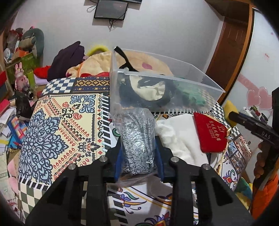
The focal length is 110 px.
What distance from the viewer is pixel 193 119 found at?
162 millimetres

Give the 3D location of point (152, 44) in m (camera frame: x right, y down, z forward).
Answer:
(0.183, -1.033, 1.383)

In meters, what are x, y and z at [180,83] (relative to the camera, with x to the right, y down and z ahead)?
(0.063, -0.045, 0.153)

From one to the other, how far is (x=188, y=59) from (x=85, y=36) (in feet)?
5.879

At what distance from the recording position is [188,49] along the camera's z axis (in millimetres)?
1562

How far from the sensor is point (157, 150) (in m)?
0.095

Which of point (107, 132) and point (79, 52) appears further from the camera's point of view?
point (79, 52)

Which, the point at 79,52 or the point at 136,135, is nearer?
the point at 136,135

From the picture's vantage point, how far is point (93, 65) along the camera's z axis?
602mm

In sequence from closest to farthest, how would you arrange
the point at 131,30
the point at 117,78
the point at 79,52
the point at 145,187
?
the point at 145,187 < the point at 117,78 < the point at 79,52 < the point at 131,30

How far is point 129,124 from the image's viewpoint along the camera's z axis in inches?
4.55

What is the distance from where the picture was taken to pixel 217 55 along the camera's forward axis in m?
1.538

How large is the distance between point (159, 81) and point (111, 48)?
1.485 meters

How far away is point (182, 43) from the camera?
4.786 feet

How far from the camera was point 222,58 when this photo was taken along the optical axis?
1455 millimetres

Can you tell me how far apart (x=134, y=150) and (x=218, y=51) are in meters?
2.508

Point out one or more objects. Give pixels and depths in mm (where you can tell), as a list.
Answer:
- red pouch [211, 134]: 129 mm
- patterned bedspread [57, 125]: 128 mm
- clear plastic bin [174, 83]
- black-and-cream bag [147, 90]: 152 mm
- white plush cloth [177, 134]: 138 mm

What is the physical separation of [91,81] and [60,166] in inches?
7.80
